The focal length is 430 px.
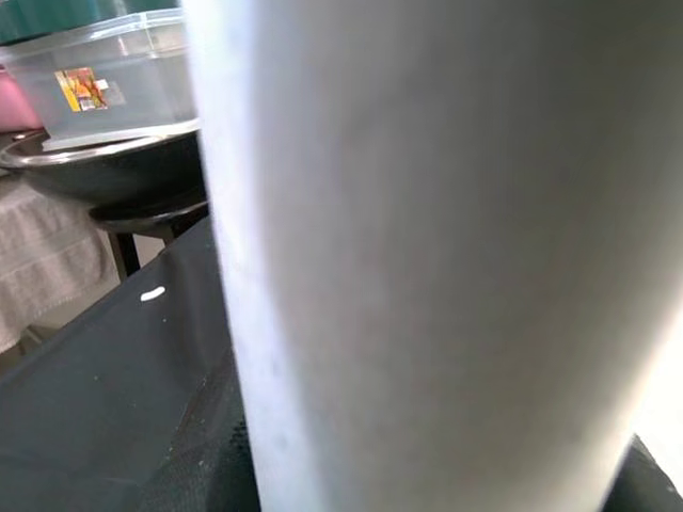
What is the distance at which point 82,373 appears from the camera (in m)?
0.296

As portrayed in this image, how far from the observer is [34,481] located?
9.06 inches

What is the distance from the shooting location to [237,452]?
6.5 centimetres

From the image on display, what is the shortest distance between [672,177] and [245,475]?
0.066m

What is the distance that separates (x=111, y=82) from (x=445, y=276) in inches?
25.06

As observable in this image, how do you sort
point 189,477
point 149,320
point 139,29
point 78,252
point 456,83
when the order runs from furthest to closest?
1. point 78,252
2. point 139,29
3. point 149,320
4. point 189,477
5. point 456,83

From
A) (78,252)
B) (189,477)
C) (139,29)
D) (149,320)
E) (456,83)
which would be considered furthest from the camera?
(78,252)

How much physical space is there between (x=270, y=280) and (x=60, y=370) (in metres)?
0.322

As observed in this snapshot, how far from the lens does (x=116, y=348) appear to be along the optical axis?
1.031ft

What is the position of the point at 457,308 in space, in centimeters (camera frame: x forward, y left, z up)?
(4.6, -1.2, -0.6)

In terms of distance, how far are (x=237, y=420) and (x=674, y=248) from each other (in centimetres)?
6.2

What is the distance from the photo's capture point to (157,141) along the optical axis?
1.809ft

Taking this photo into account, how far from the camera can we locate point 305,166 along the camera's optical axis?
1.72 inches

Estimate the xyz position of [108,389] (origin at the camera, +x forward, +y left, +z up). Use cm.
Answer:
(28.0, 15.2, -8.9)

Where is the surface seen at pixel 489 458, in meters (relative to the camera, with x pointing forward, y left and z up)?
(0.055, -0.019, -0.026)

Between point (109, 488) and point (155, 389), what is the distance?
0.206 ft

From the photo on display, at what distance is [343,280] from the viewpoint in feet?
0.154

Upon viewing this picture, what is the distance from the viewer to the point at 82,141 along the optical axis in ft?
1.998

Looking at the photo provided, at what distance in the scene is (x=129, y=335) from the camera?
325 mm

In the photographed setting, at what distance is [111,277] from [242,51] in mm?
885

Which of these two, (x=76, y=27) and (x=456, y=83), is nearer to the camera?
(x=456, y=83)

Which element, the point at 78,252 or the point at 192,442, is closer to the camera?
the point at 192,442
